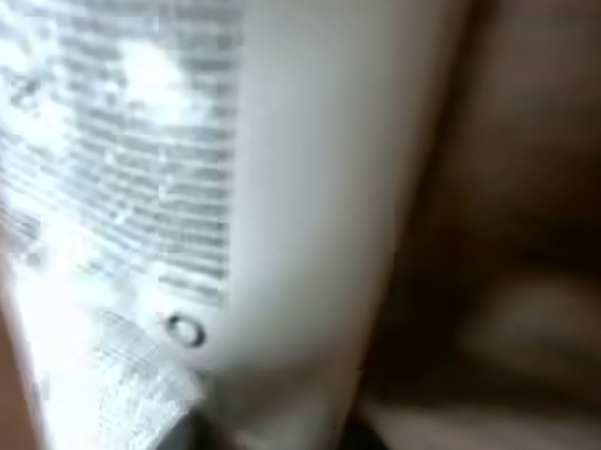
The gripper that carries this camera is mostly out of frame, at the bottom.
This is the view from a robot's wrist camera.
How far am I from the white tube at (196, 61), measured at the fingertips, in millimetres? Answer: That's about 60 mm.
